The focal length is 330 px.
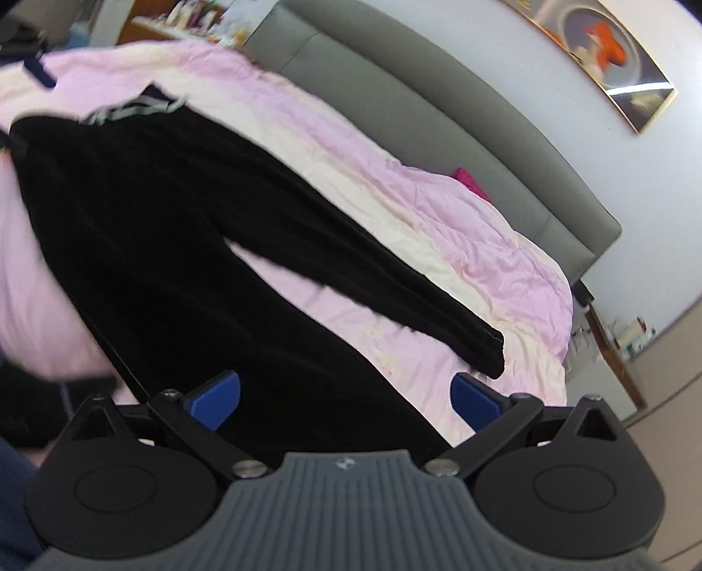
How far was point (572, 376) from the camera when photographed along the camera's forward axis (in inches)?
40.42

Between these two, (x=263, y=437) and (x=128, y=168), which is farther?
(x=128, y=168)

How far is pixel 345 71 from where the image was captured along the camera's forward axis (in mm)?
1045

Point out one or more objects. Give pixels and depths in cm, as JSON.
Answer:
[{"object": "pants", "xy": [175, 229], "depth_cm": 35.3}, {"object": "grey padded headboard", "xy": [438, 96], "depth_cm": 102.1}, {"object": "bedside table", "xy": [598, 379], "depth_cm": 96.3}, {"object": "grey-trimmed waistband", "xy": [131, 107], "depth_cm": 44.9}]

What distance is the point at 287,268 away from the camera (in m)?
0.453

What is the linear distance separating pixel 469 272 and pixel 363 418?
542mm

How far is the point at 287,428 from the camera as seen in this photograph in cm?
28.9

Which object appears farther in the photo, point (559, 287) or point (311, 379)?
point (559, 287)

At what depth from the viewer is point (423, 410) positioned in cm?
41.4

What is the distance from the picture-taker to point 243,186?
1.669ft

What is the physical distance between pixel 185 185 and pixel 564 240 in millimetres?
1244

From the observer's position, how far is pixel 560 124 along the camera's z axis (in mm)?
979

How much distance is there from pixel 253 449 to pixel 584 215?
132.0 cm

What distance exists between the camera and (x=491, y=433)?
6.9cm

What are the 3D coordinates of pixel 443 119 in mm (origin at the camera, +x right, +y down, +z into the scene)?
(341, -640, 1039)

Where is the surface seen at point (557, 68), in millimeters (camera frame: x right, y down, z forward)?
(839, -913, 878)

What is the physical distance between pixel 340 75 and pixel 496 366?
1133 mm
